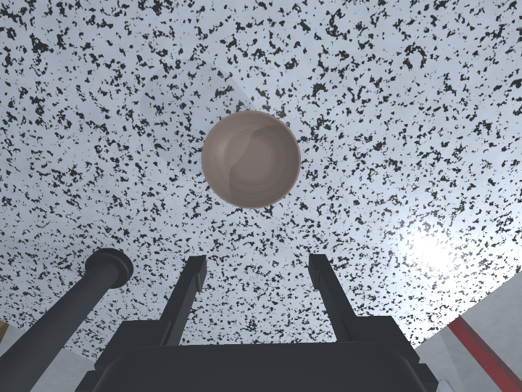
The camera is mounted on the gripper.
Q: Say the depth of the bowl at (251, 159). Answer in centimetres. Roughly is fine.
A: 42 cm.
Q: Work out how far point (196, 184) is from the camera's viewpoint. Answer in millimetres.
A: 440 mm.
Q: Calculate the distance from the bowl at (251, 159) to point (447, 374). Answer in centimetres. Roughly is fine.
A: 210 cm.
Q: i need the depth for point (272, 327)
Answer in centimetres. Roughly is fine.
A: 56 cm.
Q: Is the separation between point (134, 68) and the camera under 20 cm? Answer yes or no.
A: No.
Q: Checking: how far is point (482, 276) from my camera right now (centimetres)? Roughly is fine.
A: 50 cm.
